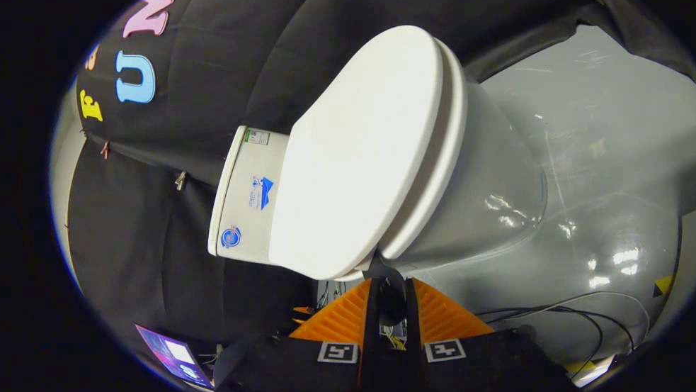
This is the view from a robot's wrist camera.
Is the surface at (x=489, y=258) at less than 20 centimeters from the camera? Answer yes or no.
No

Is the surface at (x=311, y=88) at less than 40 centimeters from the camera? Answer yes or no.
No

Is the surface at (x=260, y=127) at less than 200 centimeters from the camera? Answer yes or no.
Yes

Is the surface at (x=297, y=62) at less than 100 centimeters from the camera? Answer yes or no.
Yes

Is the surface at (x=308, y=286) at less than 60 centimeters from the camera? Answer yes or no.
No

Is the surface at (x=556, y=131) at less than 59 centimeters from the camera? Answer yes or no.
Yes

